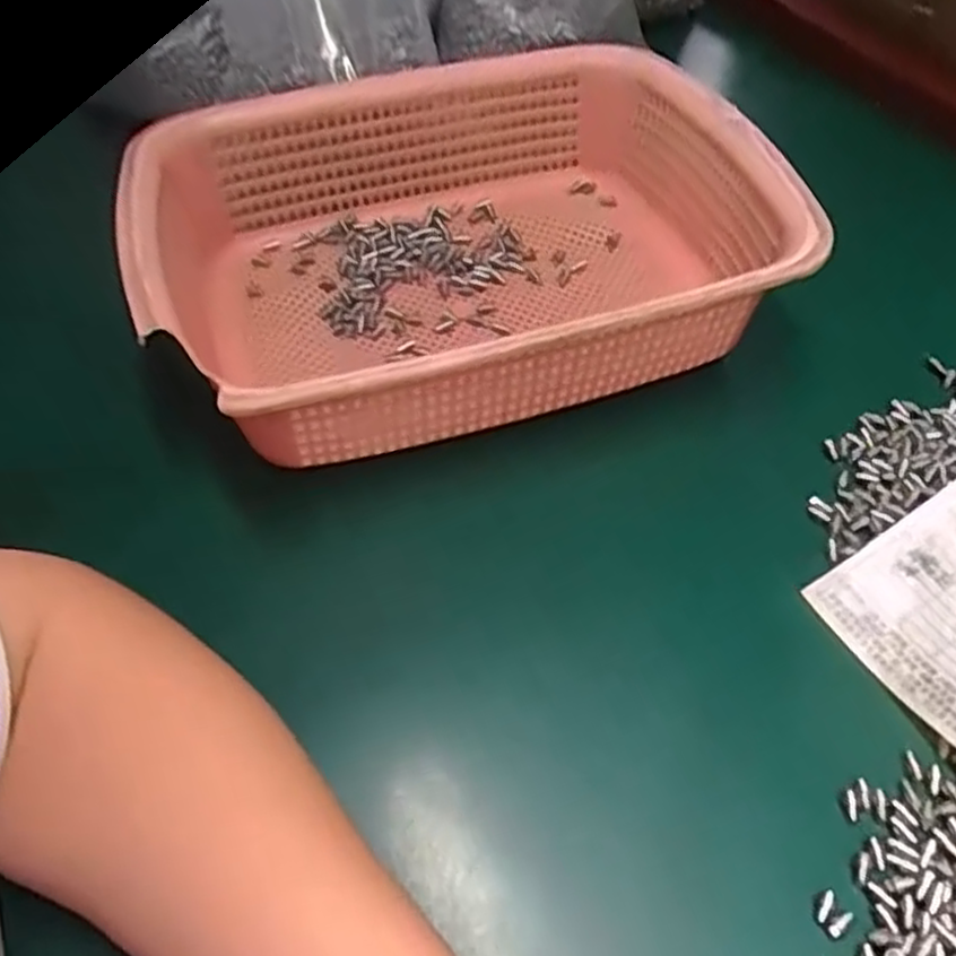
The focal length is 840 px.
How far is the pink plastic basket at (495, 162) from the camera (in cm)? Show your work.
Endpoints: (131, 319), (806, 184)
True size ≈ 35.7 cm
Size in pixels = √((806 − 131)² + (319 − 184)²) = 688 px
Distance = focal length × true size / size in pixels = 840 × 35.7 / 688 = 43.6 cm
